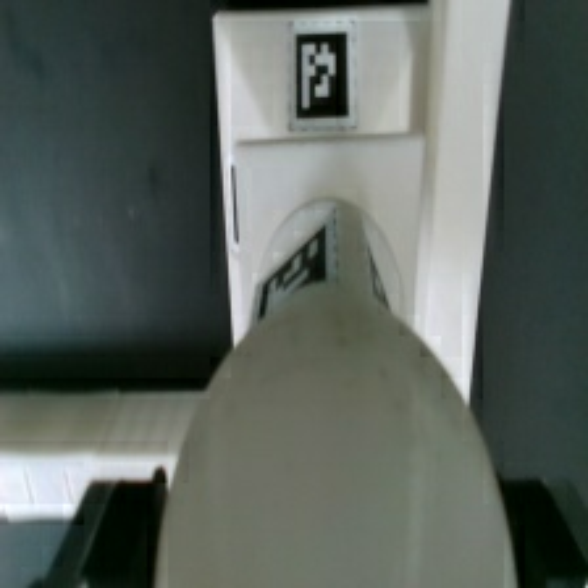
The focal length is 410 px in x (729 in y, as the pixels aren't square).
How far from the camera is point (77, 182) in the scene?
0.194 m

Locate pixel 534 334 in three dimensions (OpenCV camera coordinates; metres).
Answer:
(0.116, 0.013, 0.204)

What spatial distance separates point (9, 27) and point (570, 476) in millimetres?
301

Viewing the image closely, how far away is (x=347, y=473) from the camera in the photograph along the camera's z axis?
0.210ft

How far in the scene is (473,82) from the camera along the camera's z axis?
147mm

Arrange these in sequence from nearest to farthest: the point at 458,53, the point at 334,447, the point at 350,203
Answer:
the point at 334,447
the point at 350,203
the point at 458,53

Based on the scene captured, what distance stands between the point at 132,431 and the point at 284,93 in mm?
120

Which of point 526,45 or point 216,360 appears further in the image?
point 216,360

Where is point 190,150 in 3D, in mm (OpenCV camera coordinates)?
(-49, -35, 188)

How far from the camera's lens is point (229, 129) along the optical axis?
172mm

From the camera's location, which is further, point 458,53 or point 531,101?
point 531,101

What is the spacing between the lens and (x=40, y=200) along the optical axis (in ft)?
0.646

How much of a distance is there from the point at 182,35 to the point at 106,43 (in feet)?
0.109

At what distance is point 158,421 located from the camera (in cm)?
20.8

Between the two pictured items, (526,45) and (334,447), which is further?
(526,45)

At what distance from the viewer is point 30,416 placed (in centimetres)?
21.5

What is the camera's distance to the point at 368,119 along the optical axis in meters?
0.165

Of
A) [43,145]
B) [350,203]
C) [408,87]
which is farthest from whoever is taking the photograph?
[43,145]

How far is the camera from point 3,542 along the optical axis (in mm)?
252

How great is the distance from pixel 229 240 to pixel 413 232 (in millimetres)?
89

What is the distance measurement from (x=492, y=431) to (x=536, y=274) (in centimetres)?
5.3

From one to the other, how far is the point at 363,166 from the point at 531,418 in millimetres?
148

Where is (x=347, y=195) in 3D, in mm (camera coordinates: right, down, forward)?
(15, -16, 128)
